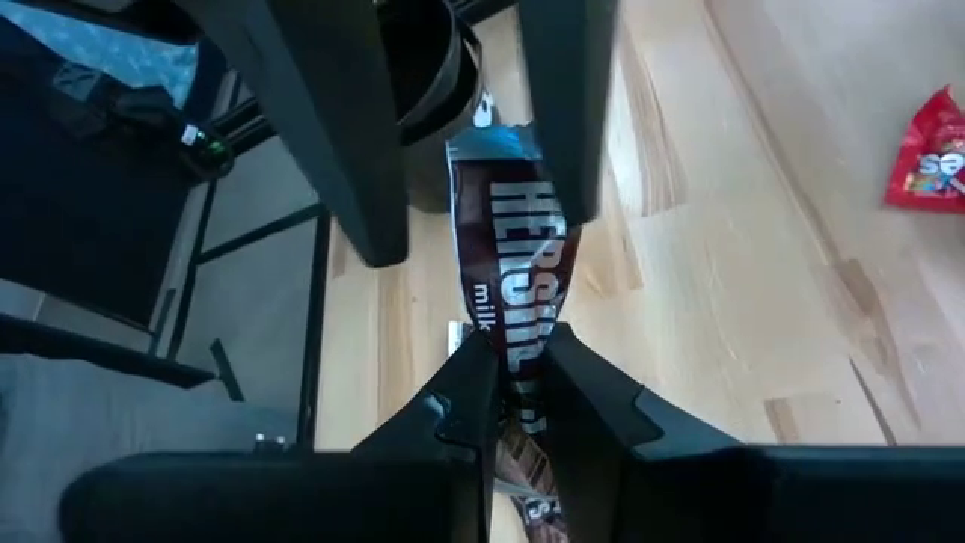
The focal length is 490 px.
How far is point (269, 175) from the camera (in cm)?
225.6
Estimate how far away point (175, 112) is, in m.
0.604
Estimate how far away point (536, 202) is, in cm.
9.3
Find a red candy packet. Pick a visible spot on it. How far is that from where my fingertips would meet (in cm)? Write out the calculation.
Where the fingertips would meet: pixel (528, 351), depth: about 10.9 cm
Red candy packet: pixel (926, 183), depth: about 24.8 cm
Forward = object depth - fingertip depth = 24.8 - 10.9 = 13.9 cm
Right of the fingertips: about 21.9 cm
Down from the fingertips: about -6.2 cm
Total distance = sqrt(forward^2 + right^2 + down^2) = sqrt(13.9^2 + 21.9^2 + (-6.2)^2) = 26.7 cm
